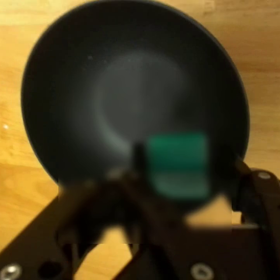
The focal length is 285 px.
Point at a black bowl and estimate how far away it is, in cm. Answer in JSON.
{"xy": [56, 97], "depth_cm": 25.0}
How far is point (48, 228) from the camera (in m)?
0.091
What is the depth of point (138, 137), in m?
0.270
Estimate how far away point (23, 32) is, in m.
0.272
